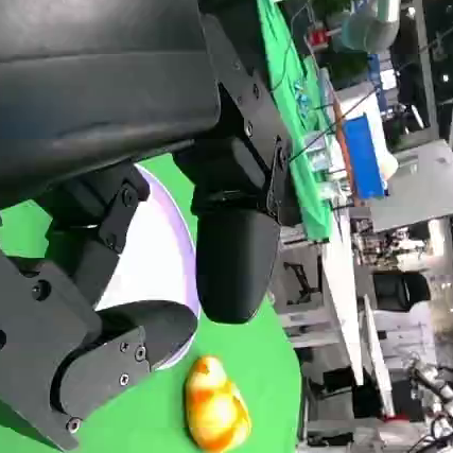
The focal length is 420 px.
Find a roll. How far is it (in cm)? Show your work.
Location: (215, 407)
Edge pixels: (191, 367), (232, 448)
Size in pixels = √((232 - 191)² + (448 - 367)²) = 91 px
Real size ≈ 9.6 cm
Depth = focal length × real size / size in pixels = 420 × 9.6 / 91 = 44.3 cm
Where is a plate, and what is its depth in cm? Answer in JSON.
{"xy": [161, 247], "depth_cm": 45.6}
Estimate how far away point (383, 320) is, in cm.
411.5
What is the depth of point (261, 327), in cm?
73.4
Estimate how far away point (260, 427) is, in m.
0.627
